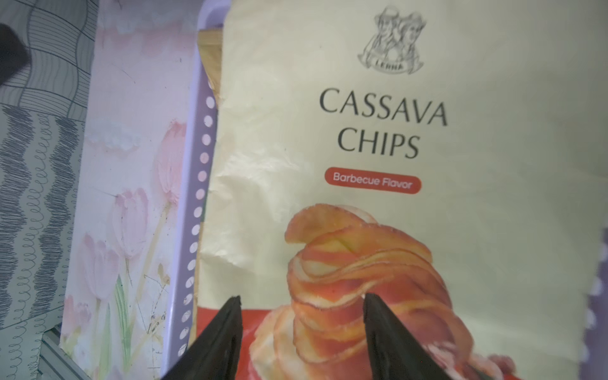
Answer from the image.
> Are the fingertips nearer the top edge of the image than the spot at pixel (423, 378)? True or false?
True
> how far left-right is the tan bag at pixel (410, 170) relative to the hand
Right: 6.0 centimeters
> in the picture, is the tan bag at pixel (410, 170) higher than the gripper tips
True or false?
True
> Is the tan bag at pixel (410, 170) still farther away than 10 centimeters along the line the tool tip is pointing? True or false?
False
